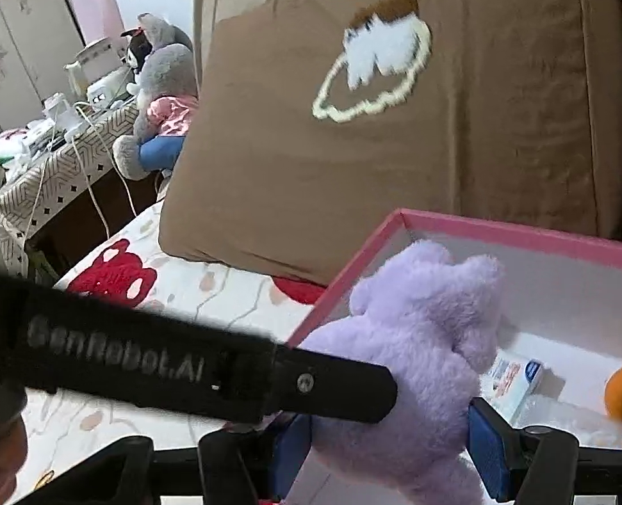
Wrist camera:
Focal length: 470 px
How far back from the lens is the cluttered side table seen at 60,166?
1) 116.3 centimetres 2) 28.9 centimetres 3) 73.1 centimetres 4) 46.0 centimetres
1
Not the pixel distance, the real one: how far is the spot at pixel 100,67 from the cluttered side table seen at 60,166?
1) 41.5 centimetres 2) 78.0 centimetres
1
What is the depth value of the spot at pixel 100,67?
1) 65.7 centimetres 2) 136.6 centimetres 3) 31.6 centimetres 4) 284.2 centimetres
2
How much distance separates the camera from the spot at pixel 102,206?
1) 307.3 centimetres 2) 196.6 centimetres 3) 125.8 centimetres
3
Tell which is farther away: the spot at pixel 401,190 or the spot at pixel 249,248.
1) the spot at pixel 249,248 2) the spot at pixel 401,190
1
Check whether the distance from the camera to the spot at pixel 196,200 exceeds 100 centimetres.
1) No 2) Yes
1
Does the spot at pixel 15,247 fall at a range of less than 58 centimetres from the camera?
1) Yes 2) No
2
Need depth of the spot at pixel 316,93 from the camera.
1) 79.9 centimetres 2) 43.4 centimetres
2
